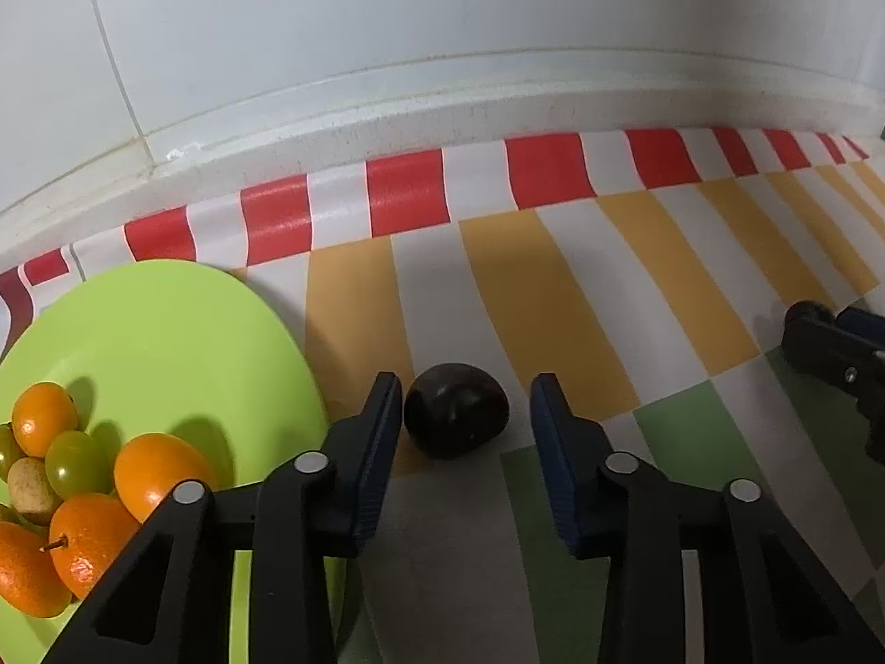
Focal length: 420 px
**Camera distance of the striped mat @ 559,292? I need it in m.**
0.165 meters

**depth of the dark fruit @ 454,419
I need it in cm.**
11.0 centimeters

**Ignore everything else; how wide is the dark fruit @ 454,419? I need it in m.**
0.029 meters

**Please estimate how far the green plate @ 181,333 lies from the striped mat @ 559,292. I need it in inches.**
6.0 inches

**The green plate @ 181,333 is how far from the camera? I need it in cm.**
13.7 centimeters

